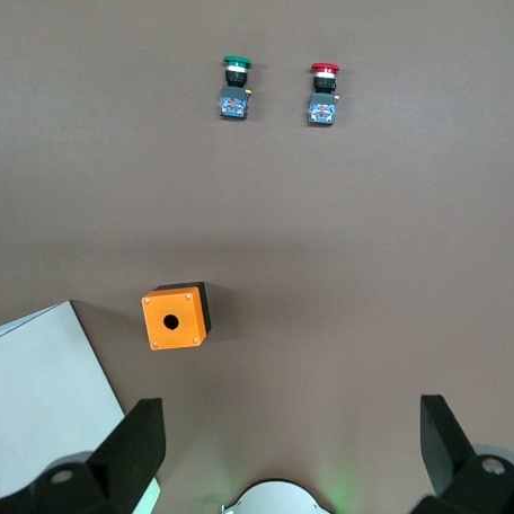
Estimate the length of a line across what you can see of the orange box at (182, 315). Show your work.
Physical size ≈ 8.6 cm
Opposite edges: (144, 319), (207, 313)
Size in the image = √((207 − 144)² + (319 − 313)²) = 63 px
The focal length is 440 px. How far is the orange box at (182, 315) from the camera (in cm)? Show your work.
Distance from the camera = focal length × physical size ÷ size in the image = 440 × 8.6 ÷ 63 = 60.1 cm
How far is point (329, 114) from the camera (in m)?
0.59
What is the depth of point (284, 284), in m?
0.66
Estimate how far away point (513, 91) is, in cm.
60.6
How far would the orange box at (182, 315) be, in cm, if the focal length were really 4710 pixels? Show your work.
Distance from the camera = focal length × physical size ÷ size in the image = 4710 × 8.6 ÷ 63 = 643.0 cm
